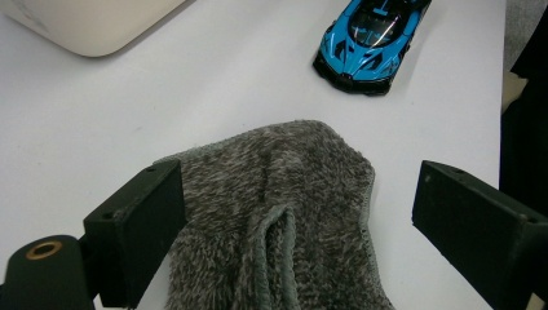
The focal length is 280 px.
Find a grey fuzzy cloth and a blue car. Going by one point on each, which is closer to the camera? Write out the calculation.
Grey fuzzy cloth: pixel (273, 248), depth ≈ 11.0 cm
Blue car: pixel (363, 47), depth ≈ 22.7 cm
Comparison: 11.0 < 22.7
Closer: grey fuzzy cloth
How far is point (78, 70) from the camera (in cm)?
24.8
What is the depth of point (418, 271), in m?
0.164
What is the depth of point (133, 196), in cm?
7.1
